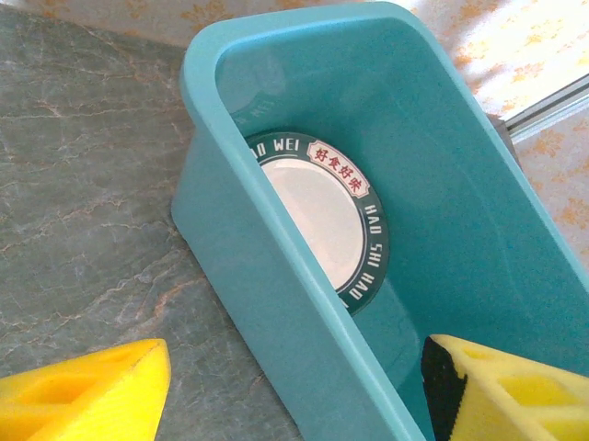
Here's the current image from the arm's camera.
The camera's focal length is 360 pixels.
<question>Work out which of the spot at pixel column 381, row 252 and the spot at pixel column 51, row 226 is closer to the camera.</question>
<answer>The spot at pixel column 51, row 226.</answer>
<question>Checking: how far is the spot at pixel column 53, row 62 from the teal rectangular plastic bin located at column 479, row 212? [centimetres]</question>
<answer>40.0 cm.</answer>
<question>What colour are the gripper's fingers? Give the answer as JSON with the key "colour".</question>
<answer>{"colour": "yellow"}</answer>
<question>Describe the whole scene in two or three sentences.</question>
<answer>A deep rectangular bin stands on a dark, marble-patterned surface, with a round plate lying inside it. The plate has a dark rim printed with lettering and a small label with red Chinese characters. The two fingers of a gripper show at the bottom edge of the photo, and a pale floral-patterned surface is visible along the top.</answer>
<question>distance from camera to the teal rectangular plastic bin located at column 479, row 212? [centimetres]</question>
<answer>31.3 cm.</answer>
<question>Could you check if the spot at pixel column 102, row 65 is closer to the camera than 50 cm?</question>
<answer>Yes.</answer>
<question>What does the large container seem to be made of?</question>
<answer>It seems to be made of plastic.</answer>
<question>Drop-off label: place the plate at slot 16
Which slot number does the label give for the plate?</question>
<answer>The label gives slot 16 for the plate.</answer>
